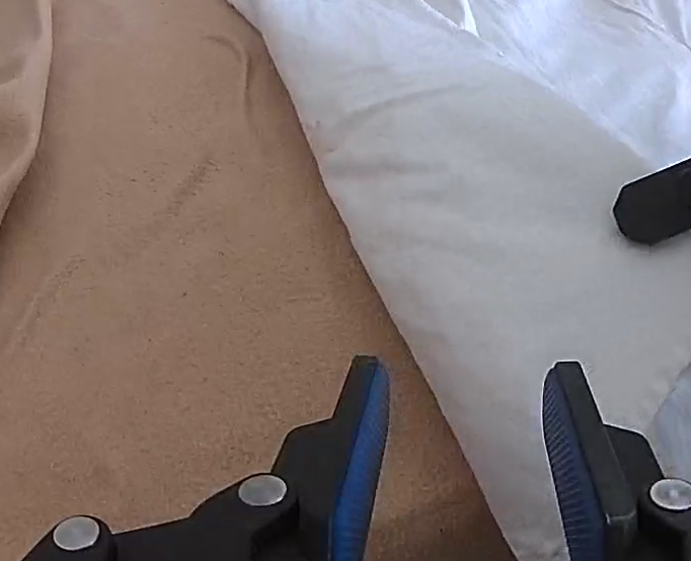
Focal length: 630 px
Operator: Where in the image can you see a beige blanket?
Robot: (125, 197)
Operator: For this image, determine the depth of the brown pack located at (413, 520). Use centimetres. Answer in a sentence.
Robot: No brown pack in view, so I can't say.
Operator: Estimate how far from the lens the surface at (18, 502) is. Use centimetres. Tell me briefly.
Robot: Close to 17.4 centimeters.
